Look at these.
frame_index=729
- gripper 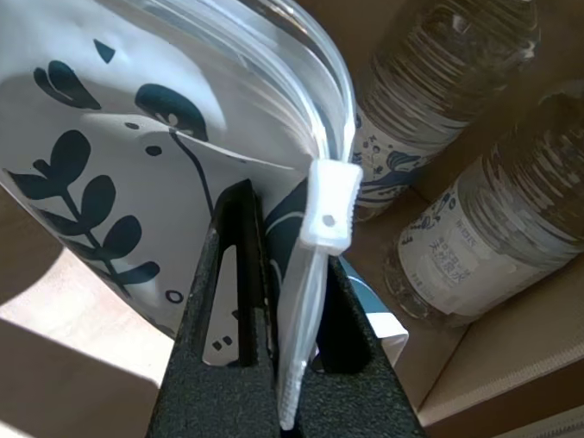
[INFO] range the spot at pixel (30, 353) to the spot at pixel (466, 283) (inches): 9.0
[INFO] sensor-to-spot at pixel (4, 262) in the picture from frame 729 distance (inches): 10.3
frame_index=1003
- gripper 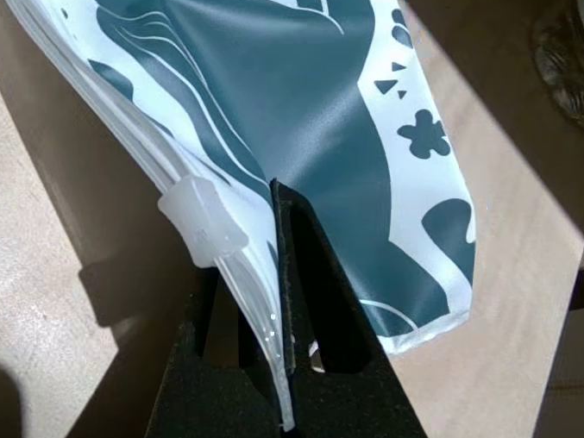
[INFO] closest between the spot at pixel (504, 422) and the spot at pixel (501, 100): spot at pixel (504, 422)
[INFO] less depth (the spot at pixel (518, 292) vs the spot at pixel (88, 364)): spot at pixel (88, 364)
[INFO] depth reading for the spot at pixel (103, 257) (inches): 4.2
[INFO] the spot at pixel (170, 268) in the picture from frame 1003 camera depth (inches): 4.5
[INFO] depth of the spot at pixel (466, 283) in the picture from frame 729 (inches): 12.6
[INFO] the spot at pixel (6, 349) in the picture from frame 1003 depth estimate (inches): 3.5
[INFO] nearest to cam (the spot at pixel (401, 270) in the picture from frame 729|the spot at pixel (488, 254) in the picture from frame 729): spot at pixel (488, 254) in the picture from frame 729
